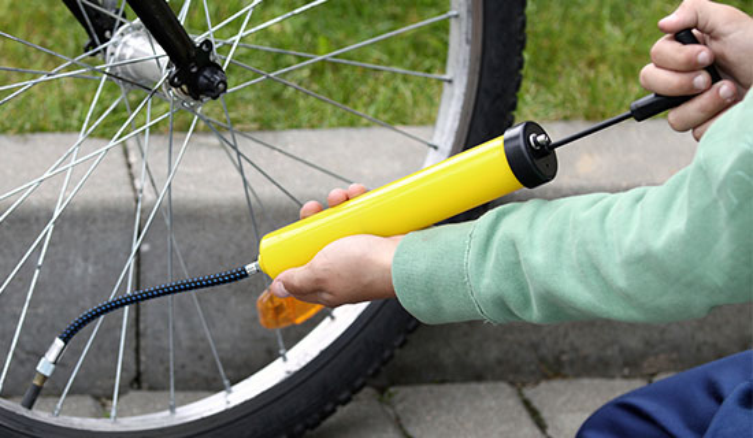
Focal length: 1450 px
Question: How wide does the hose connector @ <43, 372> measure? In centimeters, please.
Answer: 1.0 centimeters

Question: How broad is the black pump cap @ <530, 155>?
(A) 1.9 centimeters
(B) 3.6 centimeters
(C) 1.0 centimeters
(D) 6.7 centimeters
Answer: (B)

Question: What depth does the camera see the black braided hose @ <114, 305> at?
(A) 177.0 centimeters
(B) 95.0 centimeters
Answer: (B)

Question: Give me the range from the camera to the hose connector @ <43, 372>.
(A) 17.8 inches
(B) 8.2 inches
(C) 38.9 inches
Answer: (C)

